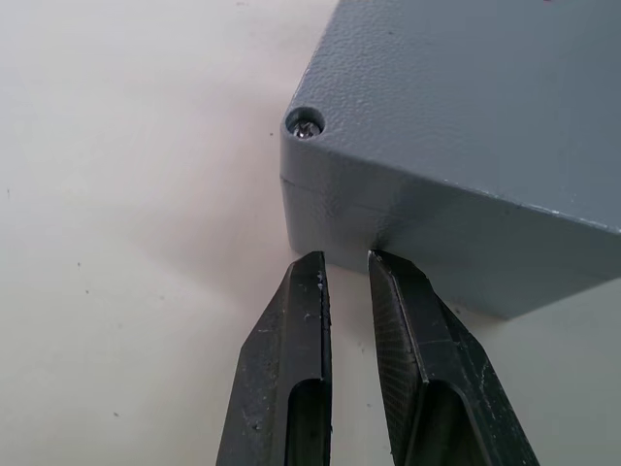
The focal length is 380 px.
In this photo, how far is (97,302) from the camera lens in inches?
4.43

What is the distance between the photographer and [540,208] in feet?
0.22

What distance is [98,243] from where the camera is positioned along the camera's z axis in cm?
12.1

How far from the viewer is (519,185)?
0.221ft

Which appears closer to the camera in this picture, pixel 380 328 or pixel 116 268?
pixel 380 328

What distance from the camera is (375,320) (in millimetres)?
88

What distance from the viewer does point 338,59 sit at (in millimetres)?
75

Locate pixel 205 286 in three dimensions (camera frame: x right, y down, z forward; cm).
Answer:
(-3.2, 1.6, 11.4)

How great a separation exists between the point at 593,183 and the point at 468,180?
24mm

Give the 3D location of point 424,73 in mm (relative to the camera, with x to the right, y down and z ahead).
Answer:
(23, -32, 76)

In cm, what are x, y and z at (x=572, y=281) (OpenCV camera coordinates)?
(5.6, 1.0, 8.0)

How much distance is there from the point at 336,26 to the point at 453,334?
0.07m

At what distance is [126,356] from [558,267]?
0.11 m

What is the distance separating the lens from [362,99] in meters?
0.07

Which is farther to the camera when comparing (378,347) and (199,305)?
(199,305)

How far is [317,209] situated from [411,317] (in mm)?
31

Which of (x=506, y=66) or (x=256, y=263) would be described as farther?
(x=256, y=263)

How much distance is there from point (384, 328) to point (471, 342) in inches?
0.72

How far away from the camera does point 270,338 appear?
68mm

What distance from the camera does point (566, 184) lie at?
0.07 m

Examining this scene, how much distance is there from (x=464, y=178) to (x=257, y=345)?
0.05 meters
